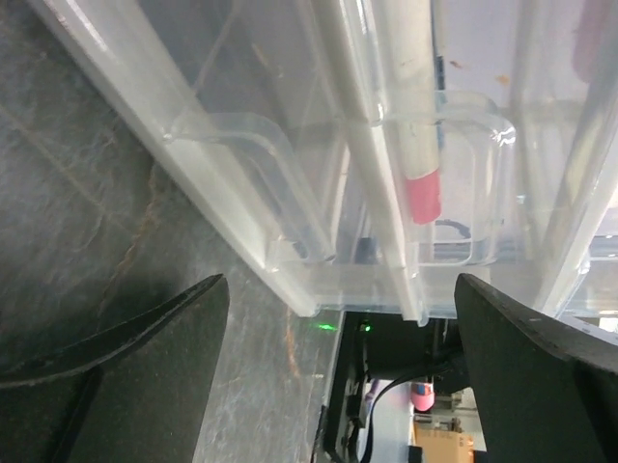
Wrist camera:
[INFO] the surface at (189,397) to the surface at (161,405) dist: 1.7cm
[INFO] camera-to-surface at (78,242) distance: 11.1cm
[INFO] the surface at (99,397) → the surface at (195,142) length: 8.9cm
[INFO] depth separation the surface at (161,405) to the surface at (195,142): 4.4cm
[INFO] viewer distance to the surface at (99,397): 7.5cm
